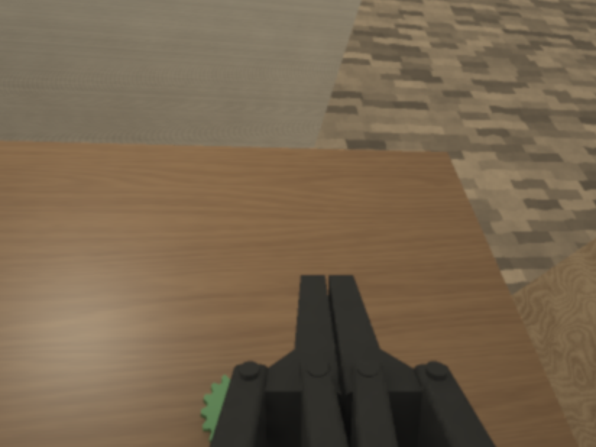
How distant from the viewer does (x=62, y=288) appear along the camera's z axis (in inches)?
9.61

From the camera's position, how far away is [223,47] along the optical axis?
1.996 ft

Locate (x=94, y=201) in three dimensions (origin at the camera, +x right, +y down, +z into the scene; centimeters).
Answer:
(-13.4, -1.5, 27.6)

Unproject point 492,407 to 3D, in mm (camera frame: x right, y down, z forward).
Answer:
(111, 103, 256)

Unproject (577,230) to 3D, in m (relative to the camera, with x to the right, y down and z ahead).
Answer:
(0.942, 0.018, 1.457)

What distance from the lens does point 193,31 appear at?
579 mm

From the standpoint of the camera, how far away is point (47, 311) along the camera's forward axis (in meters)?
0.236

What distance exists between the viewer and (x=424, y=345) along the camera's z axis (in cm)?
26.8

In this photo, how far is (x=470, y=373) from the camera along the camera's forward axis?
264mm

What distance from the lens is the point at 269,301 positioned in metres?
0.264

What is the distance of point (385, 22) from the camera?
1.957 metres

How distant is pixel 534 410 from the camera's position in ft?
0.854
